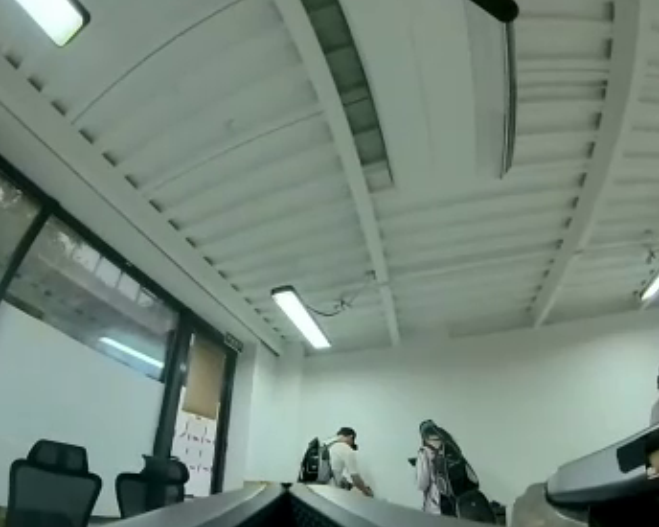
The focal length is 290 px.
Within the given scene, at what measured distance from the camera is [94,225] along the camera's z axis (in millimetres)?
1777

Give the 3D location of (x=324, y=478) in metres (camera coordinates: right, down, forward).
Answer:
(0.016, 1.759, 1.957)

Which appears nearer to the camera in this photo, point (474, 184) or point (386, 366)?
point (474, 184)

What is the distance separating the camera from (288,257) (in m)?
2.614

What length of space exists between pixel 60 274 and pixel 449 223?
2.929 metres

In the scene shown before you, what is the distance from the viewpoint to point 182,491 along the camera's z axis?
44.47 inches

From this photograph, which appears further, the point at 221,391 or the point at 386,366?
the point at 386,366

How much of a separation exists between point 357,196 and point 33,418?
245.3 cm

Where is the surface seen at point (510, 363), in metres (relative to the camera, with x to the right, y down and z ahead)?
(2.164, 1.045, 3.044)

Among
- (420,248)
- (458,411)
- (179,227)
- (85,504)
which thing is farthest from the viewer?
(458,411)

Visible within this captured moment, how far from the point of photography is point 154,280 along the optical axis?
2.318m

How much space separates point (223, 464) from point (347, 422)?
154.0 cm

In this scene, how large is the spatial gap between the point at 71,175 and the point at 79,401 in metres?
1.523

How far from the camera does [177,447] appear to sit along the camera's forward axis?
6.385ft

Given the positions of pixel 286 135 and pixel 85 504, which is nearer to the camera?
pixel 85 504

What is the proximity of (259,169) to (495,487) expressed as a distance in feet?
11.937

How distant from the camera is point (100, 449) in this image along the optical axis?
4.248ft

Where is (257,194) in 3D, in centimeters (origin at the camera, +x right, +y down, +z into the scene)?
(-50.9, -51.7, 210.1)

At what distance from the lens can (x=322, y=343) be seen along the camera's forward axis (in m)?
3.012

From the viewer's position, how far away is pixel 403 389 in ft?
10.434

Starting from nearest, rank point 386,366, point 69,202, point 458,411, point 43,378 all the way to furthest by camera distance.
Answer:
1. point 43,378
2. point 69,202
3. point 458,411
4. point 386,366

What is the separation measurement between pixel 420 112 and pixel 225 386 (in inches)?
118.27

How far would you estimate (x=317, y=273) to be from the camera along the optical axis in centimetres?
278.0
